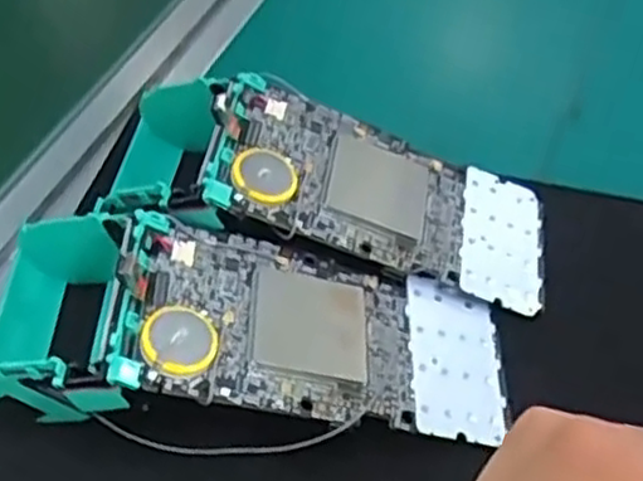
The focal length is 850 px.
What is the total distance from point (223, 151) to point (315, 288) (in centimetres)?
6.1

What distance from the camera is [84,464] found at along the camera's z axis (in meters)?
0.29

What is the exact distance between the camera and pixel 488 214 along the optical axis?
34.4cm

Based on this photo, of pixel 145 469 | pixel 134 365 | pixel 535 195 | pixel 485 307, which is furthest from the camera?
pixel 535 195

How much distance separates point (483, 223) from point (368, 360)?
0.09 meters

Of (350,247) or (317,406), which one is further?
(350,247)

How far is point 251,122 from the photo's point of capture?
0.33 meters

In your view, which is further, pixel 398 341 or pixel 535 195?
pixel 535 195

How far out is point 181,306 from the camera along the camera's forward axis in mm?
278

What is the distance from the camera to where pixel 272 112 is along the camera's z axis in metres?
0.33

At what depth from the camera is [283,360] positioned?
279 millimetres

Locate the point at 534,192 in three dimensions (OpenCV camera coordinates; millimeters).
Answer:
(90, -21, 363)

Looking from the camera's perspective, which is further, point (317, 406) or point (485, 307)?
point (485, 307)

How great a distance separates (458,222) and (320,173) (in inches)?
2.31

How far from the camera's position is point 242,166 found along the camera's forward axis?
1.012ft

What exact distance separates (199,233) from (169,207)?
0.01m

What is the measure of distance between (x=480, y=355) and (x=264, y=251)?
86mm

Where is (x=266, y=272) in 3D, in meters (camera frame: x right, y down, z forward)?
(-0.020, 0.011, 0.298)

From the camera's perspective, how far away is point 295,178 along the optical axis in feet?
1.04

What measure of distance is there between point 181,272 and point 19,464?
84 millimetres

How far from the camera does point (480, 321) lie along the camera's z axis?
0.32 metres

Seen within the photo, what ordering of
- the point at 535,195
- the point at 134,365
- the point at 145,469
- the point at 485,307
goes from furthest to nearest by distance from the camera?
the point at 535,195 → the point at 485,307 → the point at 145,469 → the point at 134,365

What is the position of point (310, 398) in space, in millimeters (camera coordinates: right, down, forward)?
(-4, 51, 275)
